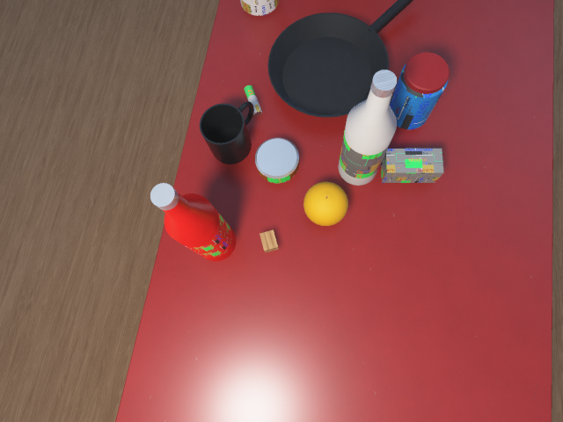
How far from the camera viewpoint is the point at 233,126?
2.747 feet

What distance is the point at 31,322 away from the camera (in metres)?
1.391

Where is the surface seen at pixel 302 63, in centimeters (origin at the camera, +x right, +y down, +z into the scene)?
(4.4, -31.2, 87.2)

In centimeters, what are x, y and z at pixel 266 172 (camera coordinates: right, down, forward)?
(-2.9, -7.2, 78.0)

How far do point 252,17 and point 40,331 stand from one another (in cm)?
121.0

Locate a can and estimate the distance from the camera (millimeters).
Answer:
[277, 160], 785 millimeters

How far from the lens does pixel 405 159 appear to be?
74.5cm

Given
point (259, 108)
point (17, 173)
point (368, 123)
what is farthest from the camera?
point (17, 173)

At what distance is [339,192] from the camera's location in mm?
725

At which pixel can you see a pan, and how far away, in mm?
(329, 61), 869 mm

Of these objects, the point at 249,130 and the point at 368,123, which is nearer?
the point at 368,123

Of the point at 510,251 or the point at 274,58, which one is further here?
the point at 274,58

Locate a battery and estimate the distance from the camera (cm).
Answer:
[253,99], 84.1 cm

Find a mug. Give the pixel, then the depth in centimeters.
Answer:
(226, 128), 84.4 centimeters

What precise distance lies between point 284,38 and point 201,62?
0.853m

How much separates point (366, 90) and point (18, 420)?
4.728 feet

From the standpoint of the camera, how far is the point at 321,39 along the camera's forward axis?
885mm

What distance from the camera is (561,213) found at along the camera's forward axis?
137.0 centimetres

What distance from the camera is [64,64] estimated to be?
5.422 ft

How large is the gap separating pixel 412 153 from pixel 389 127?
0.167m

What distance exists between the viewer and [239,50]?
89.5 cm
